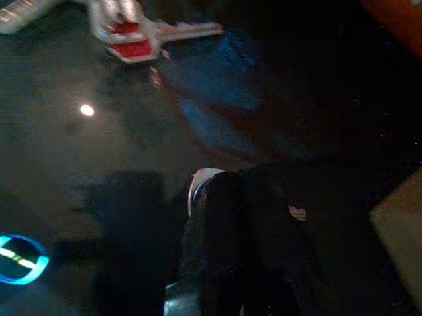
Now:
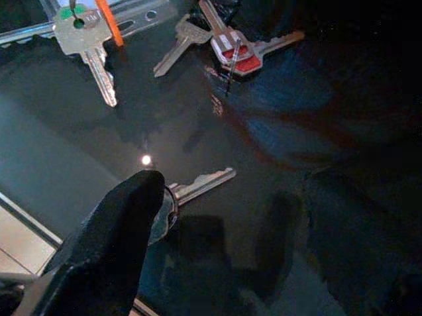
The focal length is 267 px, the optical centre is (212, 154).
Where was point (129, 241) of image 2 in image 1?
on the gripper
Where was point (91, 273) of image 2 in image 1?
on the gripper
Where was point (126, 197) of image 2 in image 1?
on the gripper
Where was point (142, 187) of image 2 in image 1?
on the gripper
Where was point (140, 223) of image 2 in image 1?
on the gripper
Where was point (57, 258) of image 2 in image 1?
on the gripper
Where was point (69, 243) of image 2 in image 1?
on the gripper
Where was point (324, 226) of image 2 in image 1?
on the gripper
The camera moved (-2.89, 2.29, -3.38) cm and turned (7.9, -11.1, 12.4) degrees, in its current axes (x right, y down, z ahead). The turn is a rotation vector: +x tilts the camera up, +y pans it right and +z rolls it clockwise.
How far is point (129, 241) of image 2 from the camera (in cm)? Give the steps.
Same point in image 1: it moves with the camera, so can't triangulate
Depth by eye ~ 7.1 cm
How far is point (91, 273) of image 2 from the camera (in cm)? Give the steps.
Same point in image 1: it moves with the camera, so can't triangulate
Depth by eye ~ 5.6 cm
